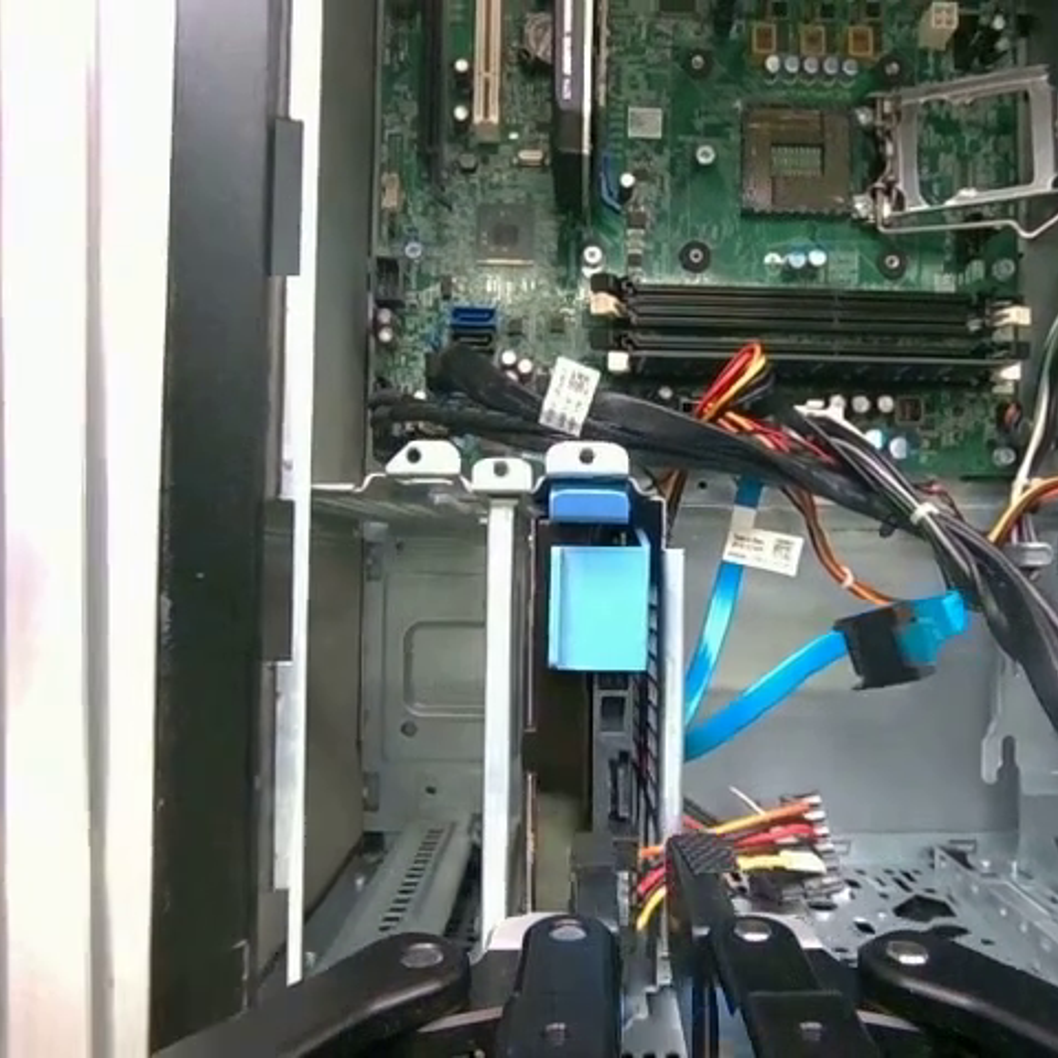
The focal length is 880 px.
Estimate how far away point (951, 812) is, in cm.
34.3
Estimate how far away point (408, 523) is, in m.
0.324
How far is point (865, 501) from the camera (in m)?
0.273
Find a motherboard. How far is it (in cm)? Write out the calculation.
Location: (624, 181)
Endpoints: (378, 238), (1017, 238)
Size in the image = 1017 - 378 = 639 px
True size ≈ 24.2 cm
Distance = focal length · true size / size in the image = 880 · 24.2 / 639 = 33.3 cm
